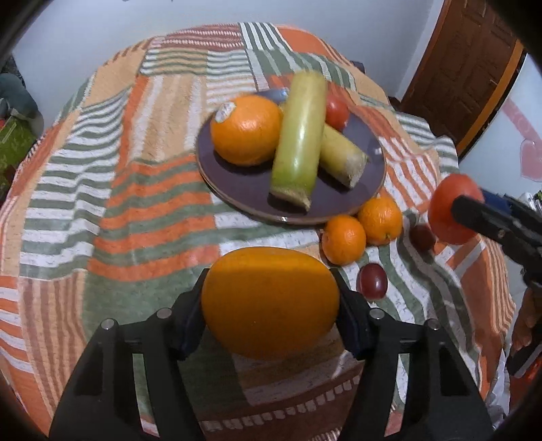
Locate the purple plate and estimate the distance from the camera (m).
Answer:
(244, 189), 0.167 m

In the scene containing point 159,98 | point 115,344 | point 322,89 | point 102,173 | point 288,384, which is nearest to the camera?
point 115,344

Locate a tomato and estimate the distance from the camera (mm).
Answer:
(336, 110), 186 mm

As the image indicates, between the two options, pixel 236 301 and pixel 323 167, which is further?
pixel 323 167

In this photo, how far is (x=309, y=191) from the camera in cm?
14.3

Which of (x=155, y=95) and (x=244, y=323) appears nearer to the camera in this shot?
(x=244, y=323)

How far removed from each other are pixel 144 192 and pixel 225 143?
0.084 m

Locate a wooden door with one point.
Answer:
(464, 71)

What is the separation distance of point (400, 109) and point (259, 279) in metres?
2.355

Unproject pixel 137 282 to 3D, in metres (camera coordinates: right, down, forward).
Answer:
(-0.102, 0.048, 0.128)

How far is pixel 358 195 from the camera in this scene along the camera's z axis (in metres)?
0.169

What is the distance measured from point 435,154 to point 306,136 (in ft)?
0.724

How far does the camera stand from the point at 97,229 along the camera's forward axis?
136 mm

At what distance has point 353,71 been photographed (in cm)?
37.0

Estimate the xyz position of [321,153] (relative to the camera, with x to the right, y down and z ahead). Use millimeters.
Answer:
(41, -55, 166)

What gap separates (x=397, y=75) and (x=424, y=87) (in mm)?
293

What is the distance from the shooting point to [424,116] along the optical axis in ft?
4.570

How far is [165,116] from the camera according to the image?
0.204m

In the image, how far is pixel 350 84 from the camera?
1.121 feet

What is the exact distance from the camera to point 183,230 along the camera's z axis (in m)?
0.146
